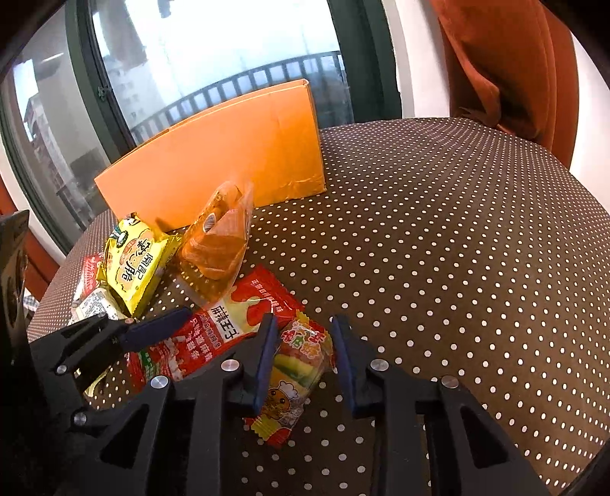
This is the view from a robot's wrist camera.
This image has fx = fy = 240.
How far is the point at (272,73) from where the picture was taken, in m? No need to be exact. ~1.43 meters
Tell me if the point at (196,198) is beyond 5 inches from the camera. Yes
